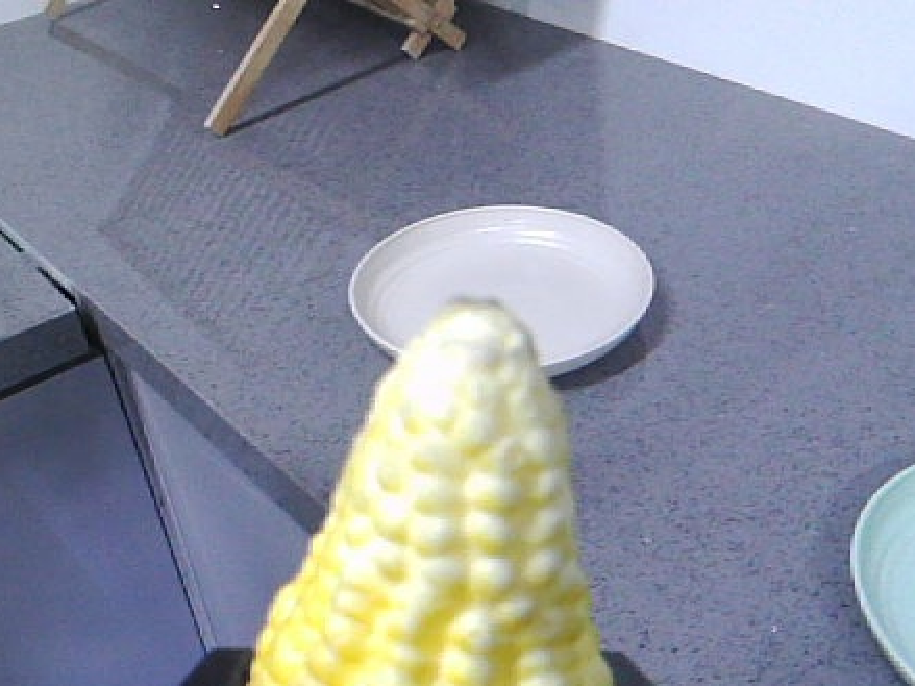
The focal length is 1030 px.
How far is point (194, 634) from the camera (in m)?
1.03
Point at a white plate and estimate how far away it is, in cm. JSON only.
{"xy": [567, 272], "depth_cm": 74.4}
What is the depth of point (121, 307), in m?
0.77
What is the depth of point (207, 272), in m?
0.80
